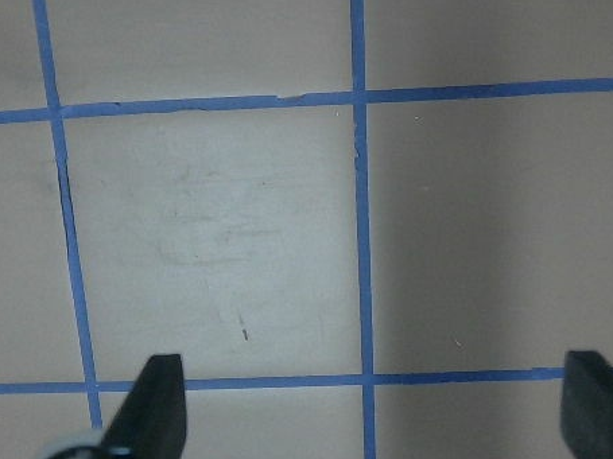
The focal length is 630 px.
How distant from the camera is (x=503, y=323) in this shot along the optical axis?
51.6cm

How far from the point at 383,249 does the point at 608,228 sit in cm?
17.9

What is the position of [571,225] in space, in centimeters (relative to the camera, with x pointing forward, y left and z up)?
(49.2, -21.0, 0.3)

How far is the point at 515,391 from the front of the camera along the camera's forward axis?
53.1 cm

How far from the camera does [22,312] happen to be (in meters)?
0.542

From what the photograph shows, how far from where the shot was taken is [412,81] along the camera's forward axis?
473mm

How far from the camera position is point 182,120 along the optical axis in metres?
0.492

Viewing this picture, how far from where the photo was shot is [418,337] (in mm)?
524

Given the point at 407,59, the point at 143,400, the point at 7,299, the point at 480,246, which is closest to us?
the point at 143,400

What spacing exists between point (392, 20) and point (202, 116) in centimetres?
16.2

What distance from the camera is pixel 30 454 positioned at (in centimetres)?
57.6

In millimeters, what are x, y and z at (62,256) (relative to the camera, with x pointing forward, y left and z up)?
(527, 201, -22)

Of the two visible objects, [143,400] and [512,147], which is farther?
[512,147]

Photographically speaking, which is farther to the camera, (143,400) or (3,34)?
(3,34)

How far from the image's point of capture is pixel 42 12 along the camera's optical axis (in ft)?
1.570

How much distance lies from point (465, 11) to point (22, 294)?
0.423 m

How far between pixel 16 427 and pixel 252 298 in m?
0.246

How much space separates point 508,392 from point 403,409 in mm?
90

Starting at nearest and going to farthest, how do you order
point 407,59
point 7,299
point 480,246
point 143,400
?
1. point 143,400
2. point 407,59
3. point 480,246
4. point 7,299

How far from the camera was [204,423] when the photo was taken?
55.7 centimetres

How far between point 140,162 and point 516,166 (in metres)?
0.295

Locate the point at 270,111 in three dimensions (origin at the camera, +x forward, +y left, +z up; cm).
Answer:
(48.6, 2.8, 9.2)

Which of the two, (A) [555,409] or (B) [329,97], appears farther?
(A) [555,409]
